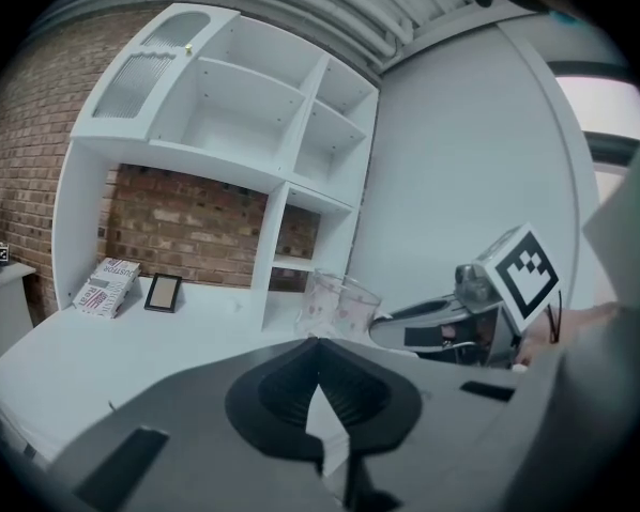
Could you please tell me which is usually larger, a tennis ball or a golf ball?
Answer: A tennis ball.
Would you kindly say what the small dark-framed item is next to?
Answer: It is next to a white book or box with red and dark lettering.
What distance is the spot at column 339, row 304 from the camera at in cm? A rough figure will do. Reply in plain English.
Answer: Depth: 15 cm.
How much farther from the camera is point column 413, row 227 than point column 324, row 295 in cm? A rough figure will do. Reply in plain English.
Answer: Estimated 59 cm.
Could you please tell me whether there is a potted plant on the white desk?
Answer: No, there isn't.
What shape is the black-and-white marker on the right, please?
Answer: The marker is square.
